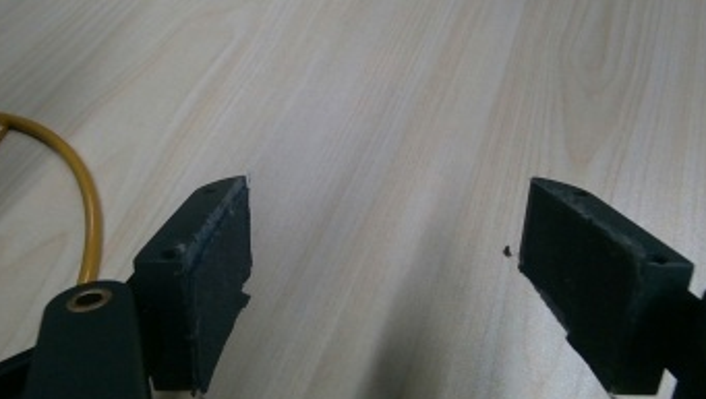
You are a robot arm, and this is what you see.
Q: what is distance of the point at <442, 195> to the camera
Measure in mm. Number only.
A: 167
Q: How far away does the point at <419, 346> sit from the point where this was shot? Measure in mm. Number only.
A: 143
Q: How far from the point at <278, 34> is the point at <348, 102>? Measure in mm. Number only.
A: 55
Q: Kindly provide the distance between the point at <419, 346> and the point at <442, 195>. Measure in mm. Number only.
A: 55
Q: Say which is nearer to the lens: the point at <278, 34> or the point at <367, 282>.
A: point at <367, 282>
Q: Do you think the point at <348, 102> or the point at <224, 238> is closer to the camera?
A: point at <224, 238>
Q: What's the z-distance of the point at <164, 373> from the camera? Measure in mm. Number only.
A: 74
